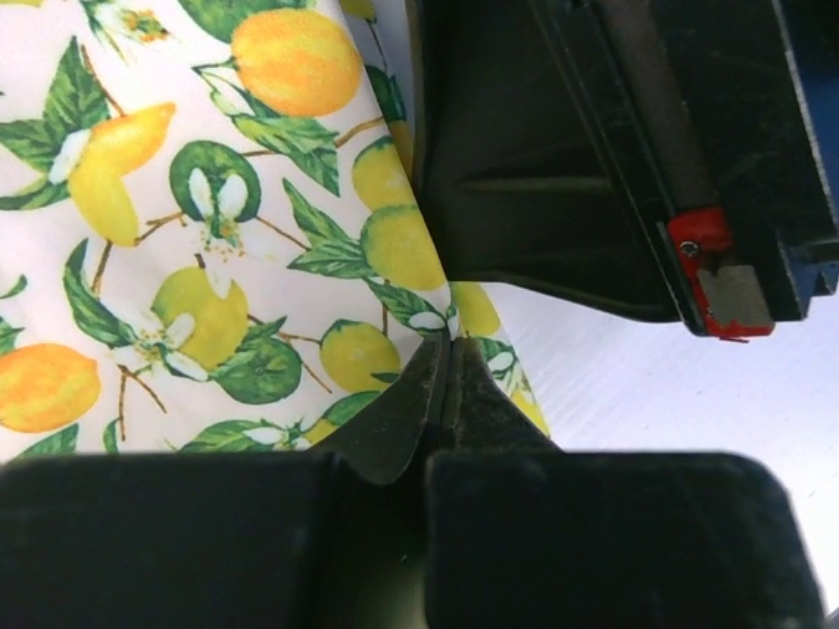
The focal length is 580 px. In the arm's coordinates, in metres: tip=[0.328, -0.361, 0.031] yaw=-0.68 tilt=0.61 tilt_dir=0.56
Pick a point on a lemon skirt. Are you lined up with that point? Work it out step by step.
Lemon skirt: pixel (224, 279)
Where the gripper would land if lowered vertically: (446, 333)
Offset right in the picture ≈ -0.054 m
Offset up in the picture ≈ 0.021 m
Picture right, in the arm's axes = (cos(yaw), sin(yaw)) = (cos(-0.68), sin(-0.68)) = (0.778, -0.629)
Picture up, in the arm's axes = (-sin(yaw), cos(yaw)) = (0.629, 0.778)
Move = offset right × picture right + offset up × picture up = -0.054 × (0.778, -0.629) + 0.021 × (0.629, 0.778) = (-0.029, 0.050) m
Goal = tip + move = (0.328, -0.361) + (-0.029, 0.050) = (0.299, -0.311) m
Distance to move = √((-0.029)² + 0.050²) = 0.058 m
Lined up (within 0.02 m)? 0.058 ≥ 0.02, so no
